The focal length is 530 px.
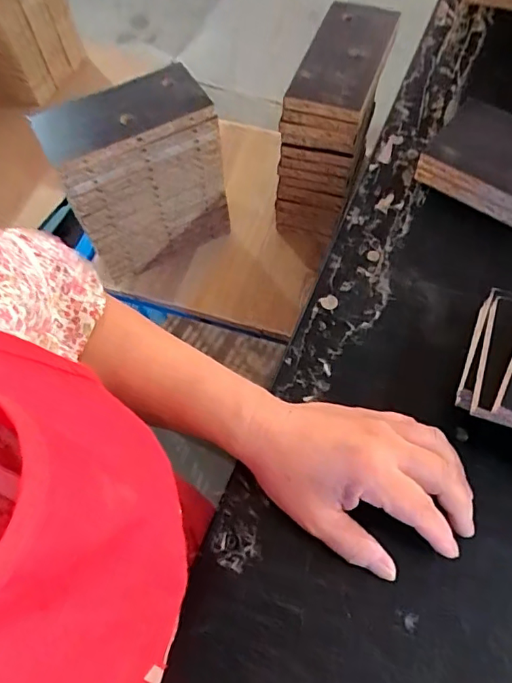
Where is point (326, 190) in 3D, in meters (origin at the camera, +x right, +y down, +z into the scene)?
(0.091, -0.194, 0.676)

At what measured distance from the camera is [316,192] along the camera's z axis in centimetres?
68.2

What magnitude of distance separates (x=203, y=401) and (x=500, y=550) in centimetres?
21.7

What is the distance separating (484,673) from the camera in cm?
31.2

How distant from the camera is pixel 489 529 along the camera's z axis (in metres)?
0.349

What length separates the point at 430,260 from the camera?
1.485 feet

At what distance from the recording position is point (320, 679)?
0.313 metres

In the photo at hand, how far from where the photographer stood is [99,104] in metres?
0.577

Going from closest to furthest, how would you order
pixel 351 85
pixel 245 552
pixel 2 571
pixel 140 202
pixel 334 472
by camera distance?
pixel 2 571 < pixel 334 472 < pixel 245 552 < pixel 351 85 < pixel 140 202

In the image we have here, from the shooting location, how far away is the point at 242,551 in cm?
34.7

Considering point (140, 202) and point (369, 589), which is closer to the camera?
point (369, 589)

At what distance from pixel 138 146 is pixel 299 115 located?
0.604 feet

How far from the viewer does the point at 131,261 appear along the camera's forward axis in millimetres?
731

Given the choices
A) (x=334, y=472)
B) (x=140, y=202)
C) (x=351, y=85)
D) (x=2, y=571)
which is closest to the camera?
(x=2, y=571)

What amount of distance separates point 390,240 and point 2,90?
5.168 ft

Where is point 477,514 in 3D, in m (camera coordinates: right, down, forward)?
(0.147, 0.116, 0.351)

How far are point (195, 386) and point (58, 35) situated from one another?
5.362 ft

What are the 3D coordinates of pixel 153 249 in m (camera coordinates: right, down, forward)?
(-0.143, -0.128, 0.736)

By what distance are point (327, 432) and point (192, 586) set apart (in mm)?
133

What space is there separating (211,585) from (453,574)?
0.155m

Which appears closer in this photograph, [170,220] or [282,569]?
[282,569]

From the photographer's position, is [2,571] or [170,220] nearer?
[2,571]

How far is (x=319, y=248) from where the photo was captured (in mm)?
767
